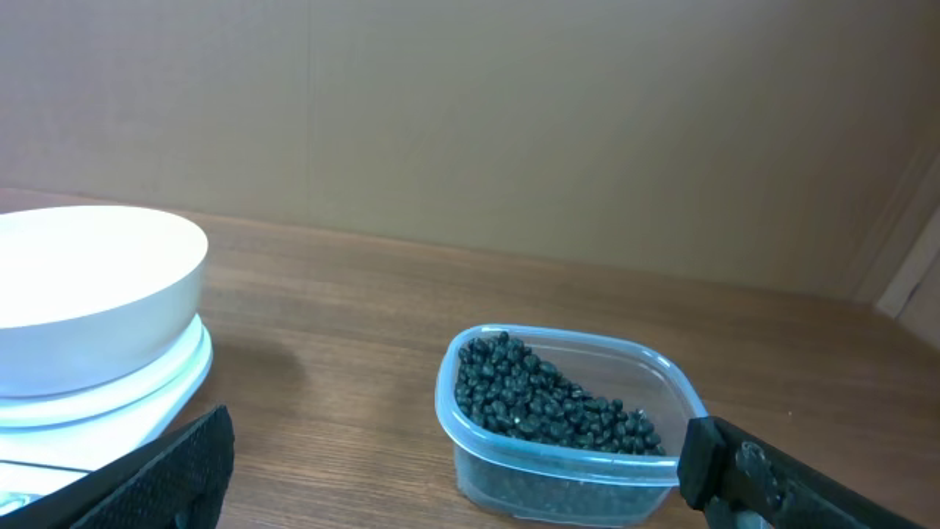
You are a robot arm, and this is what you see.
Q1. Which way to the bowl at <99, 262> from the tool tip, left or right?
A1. left

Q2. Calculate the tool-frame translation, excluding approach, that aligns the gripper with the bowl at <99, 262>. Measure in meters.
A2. left: 0.285 m, down: 0.079 m

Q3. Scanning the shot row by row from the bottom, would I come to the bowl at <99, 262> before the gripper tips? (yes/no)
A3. no

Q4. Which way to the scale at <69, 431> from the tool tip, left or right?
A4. left

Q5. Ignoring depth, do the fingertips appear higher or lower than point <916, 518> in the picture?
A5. higher

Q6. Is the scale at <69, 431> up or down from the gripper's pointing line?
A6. down

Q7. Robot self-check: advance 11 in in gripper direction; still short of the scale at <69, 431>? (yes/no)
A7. no

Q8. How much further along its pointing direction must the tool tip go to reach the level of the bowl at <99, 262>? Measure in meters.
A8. roughly 0.258 m

